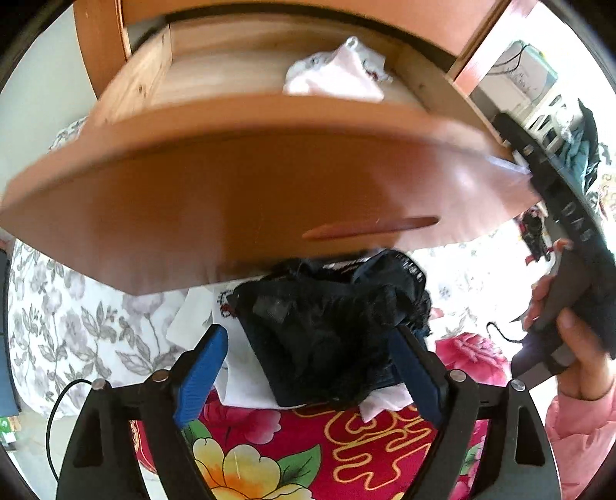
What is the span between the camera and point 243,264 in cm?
15.5

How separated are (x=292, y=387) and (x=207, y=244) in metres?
0.105

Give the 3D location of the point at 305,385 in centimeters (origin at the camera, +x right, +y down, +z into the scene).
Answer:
(-0.1, 7.9, 14.0)

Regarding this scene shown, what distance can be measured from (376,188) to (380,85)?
0.868 ft

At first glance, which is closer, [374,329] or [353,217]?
[353,217]

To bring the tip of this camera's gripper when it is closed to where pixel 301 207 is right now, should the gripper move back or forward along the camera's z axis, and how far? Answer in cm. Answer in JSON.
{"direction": "back", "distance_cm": 3.4}

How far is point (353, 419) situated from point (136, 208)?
17.6cm

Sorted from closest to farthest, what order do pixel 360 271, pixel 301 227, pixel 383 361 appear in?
pixel 301 227, pixel 383 361, pixel 360 271

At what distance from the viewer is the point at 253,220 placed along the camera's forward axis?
0.322 ft

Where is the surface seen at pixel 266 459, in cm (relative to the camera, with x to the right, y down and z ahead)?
(-2.6, 12.6, 11.2)

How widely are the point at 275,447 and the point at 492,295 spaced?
0.496 meters

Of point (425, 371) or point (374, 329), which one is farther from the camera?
point (374, 329)

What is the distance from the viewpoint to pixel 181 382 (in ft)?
0.211

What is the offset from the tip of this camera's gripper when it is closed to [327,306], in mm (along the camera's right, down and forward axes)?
(13, -9, 13)

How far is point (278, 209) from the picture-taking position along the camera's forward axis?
94 mm

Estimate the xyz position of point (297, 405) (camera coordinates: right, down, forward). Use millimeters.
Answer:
(-7, 99, 144)

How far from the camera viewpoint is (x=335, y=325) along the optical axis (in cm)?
14.4

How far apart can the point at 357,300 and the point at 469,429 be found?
10.8 cm

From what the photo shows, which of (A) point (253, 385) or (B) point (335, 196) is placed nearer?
(B) point (335, 196)

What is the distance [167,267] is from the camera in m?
0.125

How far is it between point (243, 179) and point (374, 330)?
119 millimetres

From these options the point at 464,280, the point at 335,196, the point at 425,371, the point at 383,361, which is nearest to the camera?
the point at 425,371

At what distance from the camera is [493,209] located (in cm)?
14.2

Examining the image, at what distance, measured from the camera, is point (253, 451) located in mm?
116

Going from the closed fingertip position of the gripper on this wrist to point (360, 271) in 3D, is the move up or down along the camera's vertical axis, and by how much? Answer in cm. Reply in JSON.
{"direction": "up", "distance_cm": 3.0}

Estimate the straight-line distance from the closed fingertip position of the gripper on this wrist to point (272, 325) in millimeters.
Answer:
26

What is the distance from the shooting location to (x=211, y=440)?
0.120 metres
